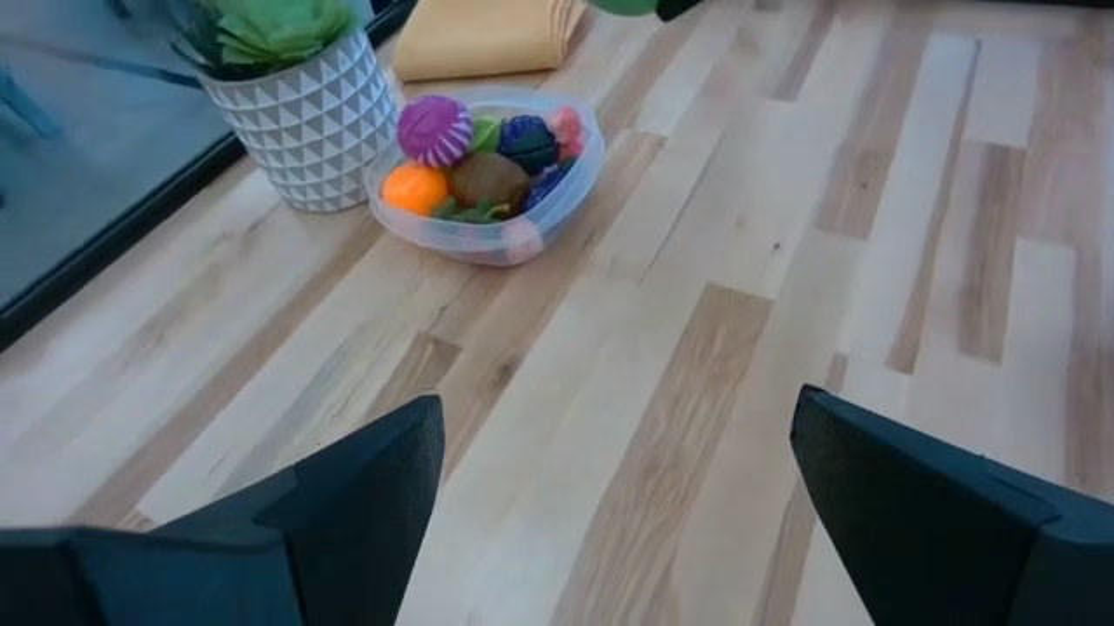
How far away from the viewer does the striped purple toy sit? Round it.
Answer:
The striped purple toy has a depth from the camera of 41 centimeters.
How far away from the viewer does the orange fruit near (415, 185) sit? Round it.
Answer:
The orange fruit near (415, 185) has a depth from the camera of 43 centimeters.
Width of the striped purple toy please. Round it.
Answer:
Edge to edge, the striped purple toy spans 5 centimeters.
